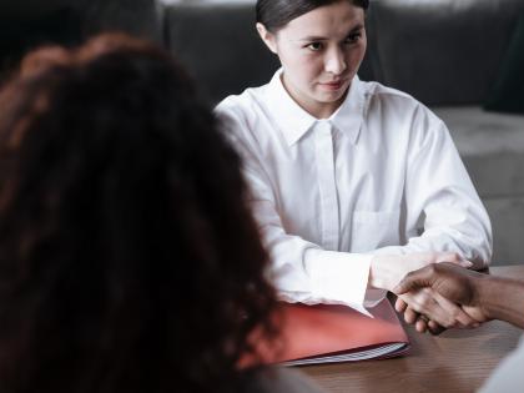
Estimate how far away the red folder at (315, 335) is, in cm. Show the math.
Edges: (252, 335), (404, 329)
Real span ≈ 20.7 cm
Apparent span = √((404 - 252)² + (335 - 329)²) = 152 px
Focal length ≈ 980 px
Distance = focal length × real span / apparent span = 980 × 20.7 / 152 = 133.5 cm
